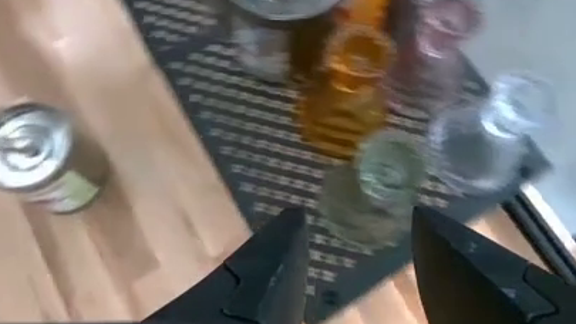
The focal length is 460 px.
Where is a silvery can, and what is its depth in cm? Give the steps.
Location: (34, 157)
Edge pixels: (7, 191), (70, 121)
Span in the image = √((70 − 7)² + (191 − 121)²) = 94 px
Physical span ≈ 7.0 cm
Distance = focal length × physical span ÷ span in the image = 460 × 7.0 ÷ 94 = 34.3 cm
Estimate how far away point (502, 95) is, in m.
0.260
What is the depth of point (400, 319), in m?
0.424
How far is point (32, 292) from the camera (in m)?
0.407
